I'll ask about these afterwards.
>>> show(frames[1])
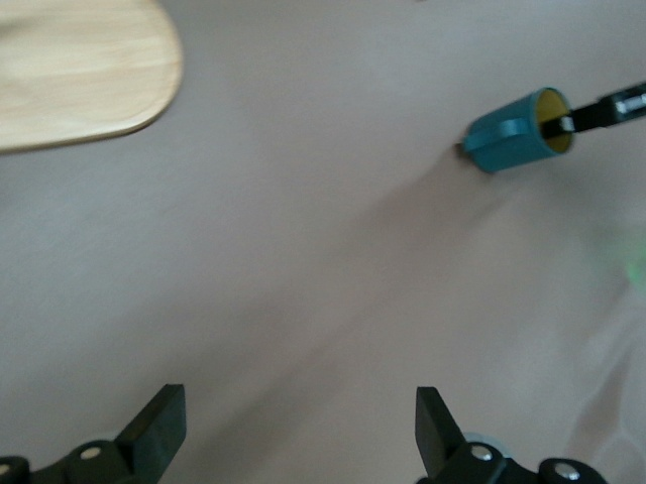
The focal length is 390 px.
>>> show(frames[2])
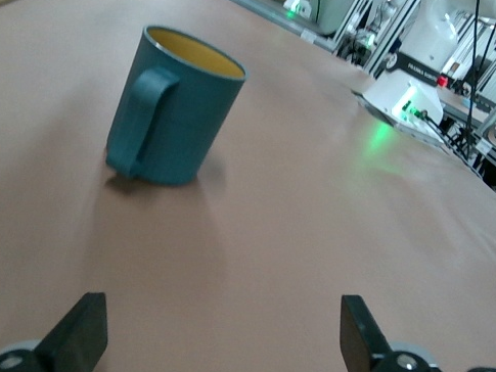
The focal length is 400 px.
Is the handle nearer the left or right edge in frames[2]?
left
